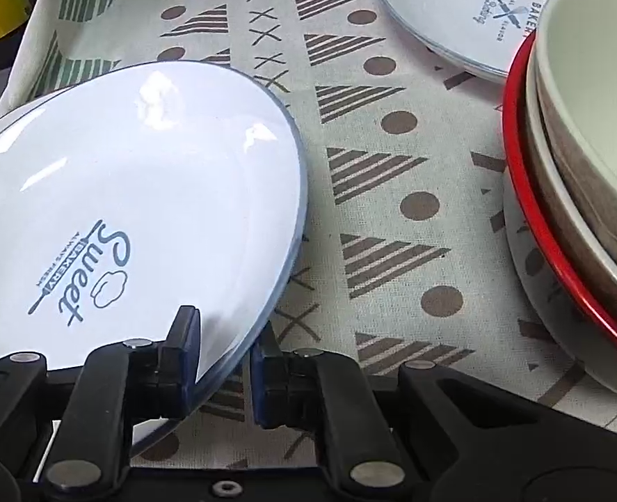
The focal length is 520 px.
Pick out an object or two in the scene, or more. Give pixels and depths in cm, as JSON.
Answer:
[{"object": "white plate", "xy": [99, 228], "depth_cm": 19.4}]

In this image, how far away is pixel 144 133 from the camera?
202 millimetres

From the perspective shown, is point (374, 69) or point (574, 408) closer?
point (574, 408)

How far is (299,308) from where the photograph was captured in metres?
0.21

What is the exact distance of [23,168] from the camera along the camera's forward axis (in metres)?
0.20

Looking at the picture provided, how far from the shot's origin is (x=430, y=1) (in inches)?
10.90

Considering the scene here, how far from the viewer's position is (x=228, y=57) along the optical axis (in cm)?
28.1

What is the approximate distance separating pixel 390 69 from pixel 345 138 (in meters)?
0.05

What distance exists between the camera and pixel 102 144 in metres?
0.20

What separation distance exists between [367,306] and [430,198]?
5.7 cm

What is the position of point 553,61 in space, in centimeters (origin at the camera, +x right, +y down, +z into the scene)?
(7.4, -5.3, 13.3)

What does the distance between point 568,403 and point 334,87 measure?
18.7 centimetres

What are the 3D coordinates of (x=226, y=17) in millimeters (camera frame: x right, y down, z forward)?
(-48, -146, 298)

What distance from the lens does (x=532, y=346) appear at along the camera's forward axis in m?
0.19

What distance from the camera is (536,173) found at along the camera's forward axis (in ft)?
0.45

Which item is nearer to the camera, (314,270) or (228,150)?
(228,150)

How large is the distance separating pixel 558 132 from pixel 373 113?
0.14 m

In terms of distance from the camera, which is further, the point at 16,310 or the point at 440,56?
the point at 440,56
